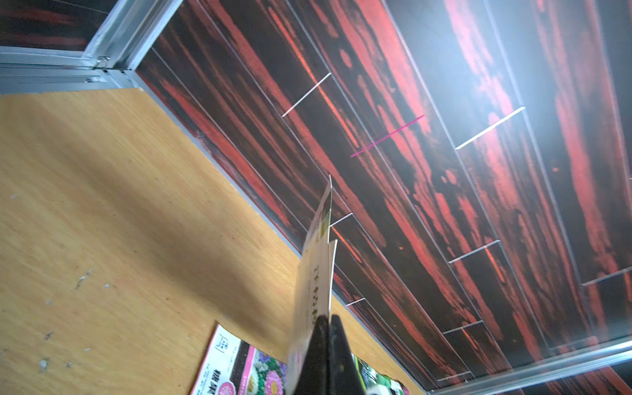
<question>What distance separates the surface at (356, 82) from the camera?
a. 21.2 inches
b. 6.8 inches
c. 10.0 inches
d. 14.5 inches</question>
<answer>d. 14.5 inches</answer>
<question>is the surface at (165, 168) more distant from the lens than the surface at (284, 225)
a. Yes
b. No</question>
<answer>b. No</answer>
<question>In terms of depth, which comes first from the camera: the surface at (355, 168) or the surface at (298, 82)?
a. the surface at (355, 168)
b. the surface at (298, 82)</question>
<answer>b. the surface at (298, 82)</answer>
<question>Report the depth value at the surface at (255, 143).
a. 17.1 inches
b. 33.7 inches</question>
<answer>a. 17.1 inches</answer>
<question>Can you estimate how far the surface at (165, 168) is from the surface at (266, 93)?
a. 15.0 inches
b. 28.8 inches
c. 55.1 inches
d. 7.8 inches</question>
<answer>d. 7.8 inches</answer>
